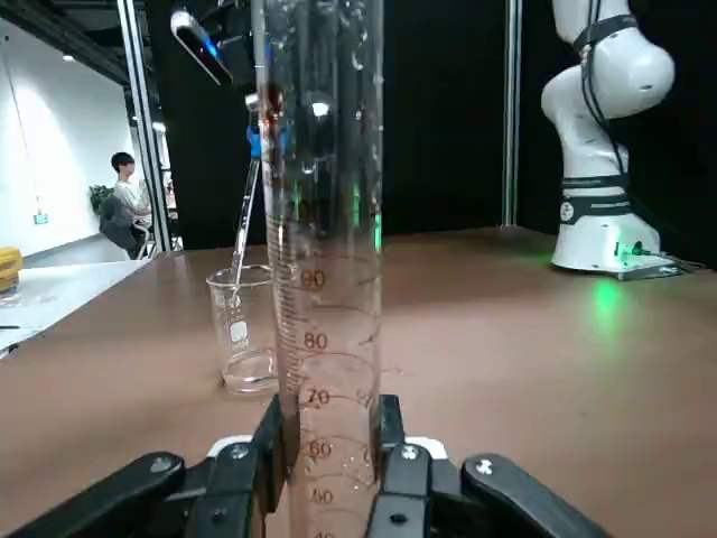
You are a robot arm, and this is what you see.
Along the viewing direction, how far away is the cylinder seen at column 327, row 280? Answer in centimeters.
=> 10.5 centimeters
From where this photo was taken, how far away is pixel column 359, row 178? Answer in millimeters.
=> 99 millimeters
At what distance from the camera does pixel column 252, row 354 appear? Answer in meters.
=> 0.467 meters
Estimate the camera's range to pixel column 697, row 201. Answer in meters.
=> 0.803 meters
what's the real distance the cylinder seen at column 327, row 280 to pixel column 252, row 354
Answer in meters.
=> 0.387 meters
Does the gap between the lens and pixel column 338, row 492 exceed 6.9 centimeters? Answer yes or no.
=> yes
